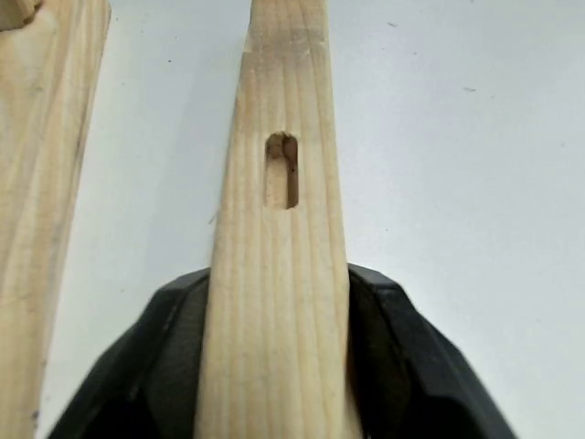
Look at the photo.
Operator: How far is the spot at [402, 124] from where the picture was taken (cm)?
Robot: 12.9
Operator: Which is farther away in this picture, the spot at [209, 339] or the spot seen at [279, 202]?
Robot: spot seen at [279, 202]
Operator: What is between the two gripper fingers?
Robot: A wooden piece is between the two gripper fingers.
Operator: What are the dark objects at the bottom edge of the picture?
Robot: They are the black fingers of the gripper.
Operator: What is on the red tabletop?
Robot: The surface is whitish, not red; wooden pieces are on it.
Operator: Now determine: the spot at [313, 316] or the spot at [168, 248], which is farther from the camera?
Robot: spot at [168, 248]
